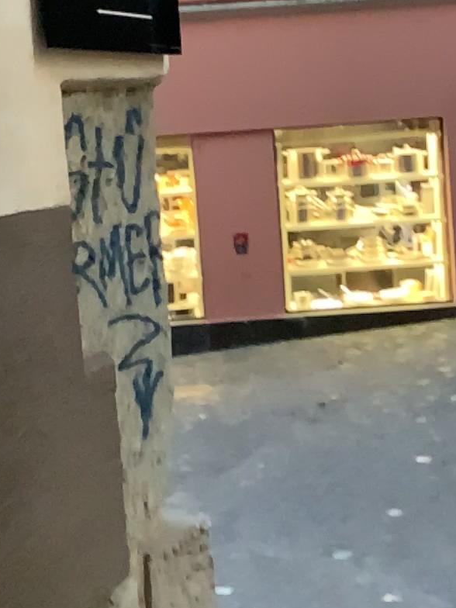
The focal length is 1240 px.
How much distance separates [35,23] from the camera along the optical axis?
2.45 m

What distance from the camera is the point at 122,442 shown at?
2.76 metres

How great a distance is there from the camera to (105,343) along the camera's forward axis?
2.76m

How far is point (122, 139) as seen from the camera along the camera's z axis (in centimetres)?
285

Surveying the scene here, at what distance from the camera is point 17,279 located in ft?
7.96

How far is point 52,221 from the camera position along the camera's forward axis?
99.6 inches
